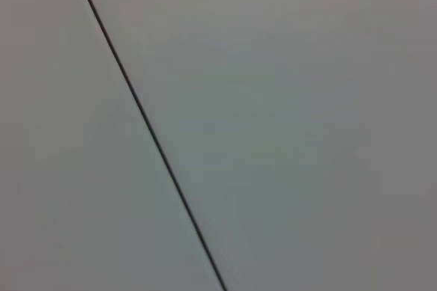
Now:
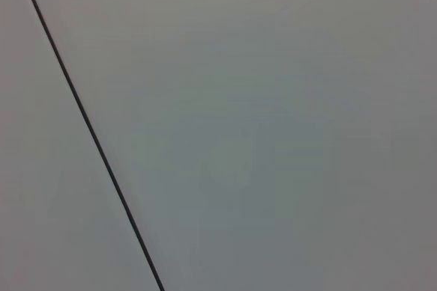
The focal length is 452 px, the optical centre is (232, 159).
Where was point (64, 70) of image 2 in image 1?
[134, 93]
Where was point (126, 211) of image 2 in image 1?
[196, 228]
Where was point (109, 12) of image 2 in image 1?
[174, 35]
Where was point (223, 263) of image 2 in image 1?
[294, 280]
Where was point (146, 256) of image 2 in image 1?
[217, 273]
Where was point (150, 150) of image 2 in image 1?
[217, 168]
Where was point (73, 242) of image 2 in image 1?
[147, 260]
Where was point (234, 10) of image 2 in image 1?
[295, 25]
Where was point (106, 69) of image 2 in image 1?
[173, 90]
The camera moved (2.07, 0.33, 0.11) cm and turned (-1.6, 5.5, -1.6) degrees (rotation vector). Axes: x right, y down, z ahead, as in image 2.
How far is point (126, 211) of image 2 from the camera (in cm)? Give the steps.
Match in image 1: (196, 228)
Lens distortion: small
Without the rotation = (196, 228) rotated by (1.6, -5.5, 1.6) degrees = (150, 214)
Parallax in x = 150 - 126 = 24 px
Pixels from centre = 150 - 232 = -82 px
Depth = (focal length * move right - pixels from centre * move ahead) / parallax = (452 * 2.07 - (-82) * 0.11) / 24 = (935.64 - (-9.02)) / 24 = 944.66 / 24 = 39.4 cm
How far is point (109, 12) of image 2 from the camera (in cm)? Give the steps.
Match in image 1: (174, 35)
Lens distortion: small
Without the rotation = (174, 35) rotated by (1.6, -5.5, 1.6) degrees = (132, 17)
Parallax in x = 132 - 109 = 23 px
Pixels from centre = 132 - 232 = -100 px
Depth = (focal length * move right - pixels from centre * move ahead) / parallax = (452 * 2.07 - (-100) * 0.11) / 23 = (935.64 - (-11)) / 23 = 946.64 / 23 = 41.2 cm
